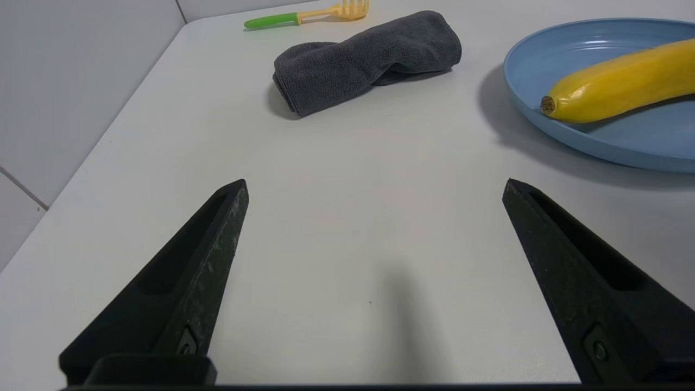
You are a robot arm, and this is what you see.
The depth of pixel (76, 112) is 30.4 cm.
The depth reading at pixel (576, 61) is 30.6 cm.
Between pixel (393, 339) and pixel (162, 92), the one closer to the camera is pixel (393, 339).
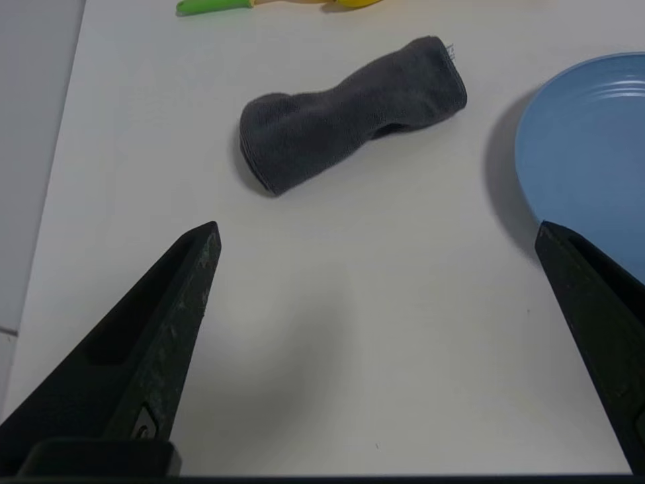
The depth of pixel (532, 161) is 29.9 cm.
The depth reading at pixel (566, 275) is 10.3 cm.
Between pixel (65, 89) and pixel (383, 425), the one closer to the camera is pixel (383, 425).
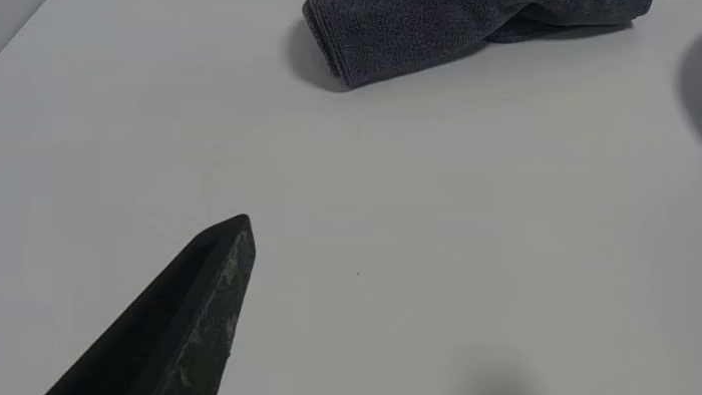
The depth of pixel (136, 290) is 23.5 cm.
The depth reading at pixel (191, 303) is 9.7 cm.
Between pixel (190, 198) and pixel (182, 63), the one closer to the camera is pixel (190, 198).
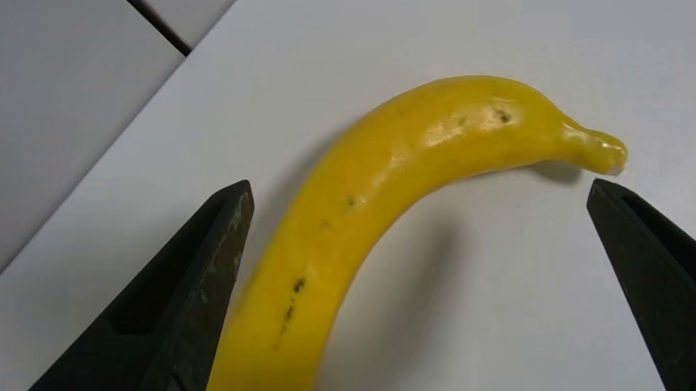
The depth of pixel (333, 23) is 20.5 cm.
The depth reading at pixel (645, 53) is 18.6 cm.
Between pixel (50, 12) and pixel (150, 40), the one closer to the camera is pixel (50, 12).
